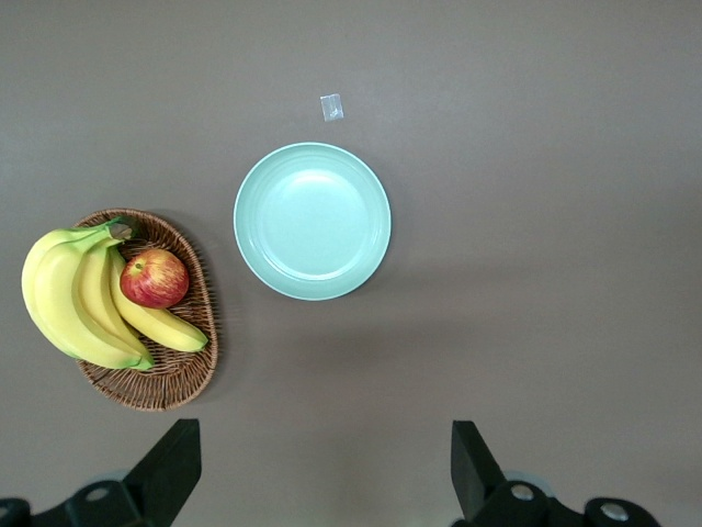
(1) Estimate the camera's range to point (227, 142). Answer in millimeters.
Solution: Around 541 mm.
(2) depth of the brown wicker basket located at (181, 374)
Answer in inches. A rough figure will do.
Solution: Maybe 23 in.
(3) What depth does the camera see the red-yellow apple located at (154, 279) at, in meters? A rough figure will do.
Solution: The camera is 0.51 m from the red-yellow apple located at (154, 279).
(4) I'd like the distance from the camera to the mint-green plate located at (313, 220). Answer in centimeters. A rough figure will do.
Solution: 55 cm.
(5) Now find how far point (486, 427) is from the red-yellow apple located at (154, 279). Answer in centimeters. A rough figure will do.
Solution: About 48 cm.
